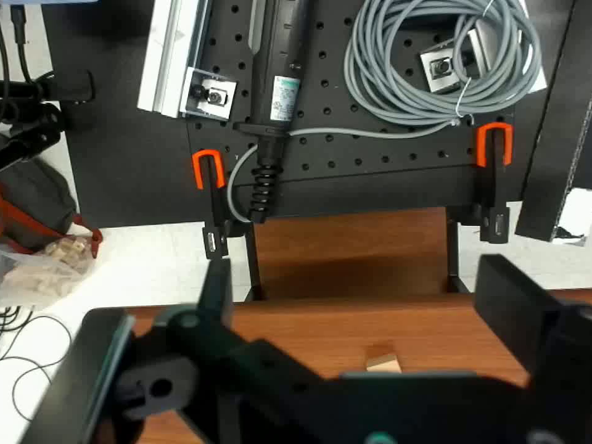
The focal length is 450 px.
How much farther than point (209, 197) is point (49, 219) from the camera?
Roughly 34.0 inches.
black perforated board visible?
Yes.
